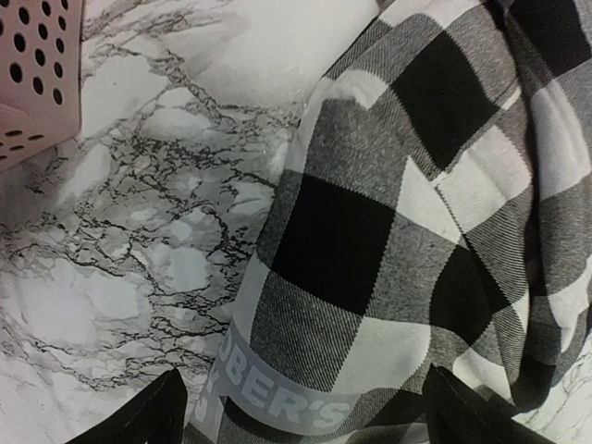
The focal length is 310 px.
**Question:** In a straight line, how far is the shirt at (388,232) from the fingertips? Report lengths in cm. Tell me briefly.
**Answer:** About 5.9 cm from the shirt at (388,232).

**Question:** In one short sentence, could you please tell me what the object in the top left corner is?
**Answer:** It is a pink container with round holes in its sides, like a basket.

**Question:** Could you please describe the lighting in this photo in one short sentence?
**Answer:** The lighting is rather dim and uneven, with the corners darker than the middle.

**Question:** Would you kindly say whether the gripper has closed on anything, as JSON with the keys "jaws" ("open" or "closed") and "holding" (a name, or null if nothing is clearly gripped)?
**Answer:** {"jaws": "open", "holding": null}

